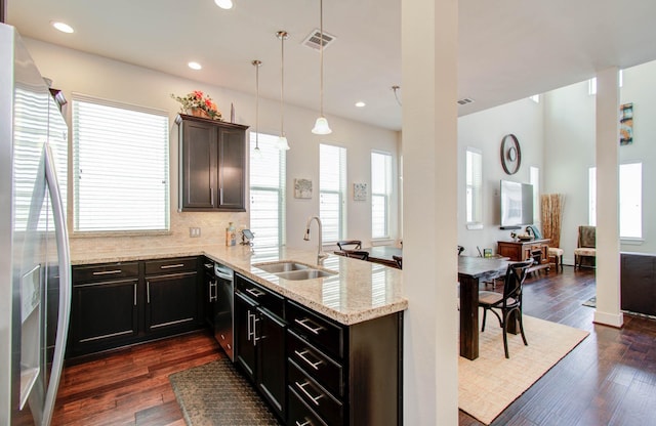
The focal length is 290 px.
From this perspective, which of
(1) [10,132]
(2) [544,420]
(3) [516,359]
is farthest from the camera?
(3) [516,359]

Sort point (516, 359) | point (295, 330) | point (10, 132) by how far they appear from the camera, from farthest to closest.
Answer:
point (516, 359) > point (295, 330) > point (10, 132)

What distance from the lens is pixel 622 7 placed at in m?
2.44

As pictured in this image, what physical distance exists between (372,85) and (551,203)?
684 centimetres

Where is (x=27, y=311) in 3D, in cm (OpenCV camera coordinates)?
(-101, 33, 97)

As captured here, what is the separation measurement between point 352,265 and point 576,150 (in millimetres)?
8304

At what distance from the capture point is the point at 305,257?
113 inches

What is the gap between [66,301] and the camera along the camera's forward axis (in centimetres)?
134

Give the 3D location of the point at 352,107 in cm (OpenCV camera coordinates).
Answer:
(40, -176, 477)

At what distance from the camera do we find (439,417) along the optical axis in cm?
133

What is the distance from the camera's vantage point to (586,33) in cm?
278

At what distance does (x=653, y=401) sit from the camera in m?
2.09

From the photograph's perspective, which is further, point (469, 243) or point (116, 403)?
point (469, 243)

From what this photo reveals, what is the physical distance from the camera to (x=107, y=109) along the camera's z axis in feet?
10.7

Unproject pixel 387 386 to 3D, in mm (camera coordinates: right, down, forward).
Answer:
(294, 852, 1410)

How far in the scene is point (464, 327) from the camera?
107 inches

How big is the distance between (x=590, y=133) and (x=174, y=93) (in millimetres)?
9184

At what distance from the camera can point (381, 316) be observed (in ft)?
4.54

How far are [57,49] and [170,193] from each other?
1790 millimetres

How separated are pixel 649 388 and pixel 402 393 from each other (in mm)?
2316

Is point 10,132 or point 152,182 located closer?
point 10,132

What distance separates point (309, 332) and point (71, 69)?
3768 mm

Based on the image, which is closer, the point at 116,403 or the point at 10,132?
the point at 10,132
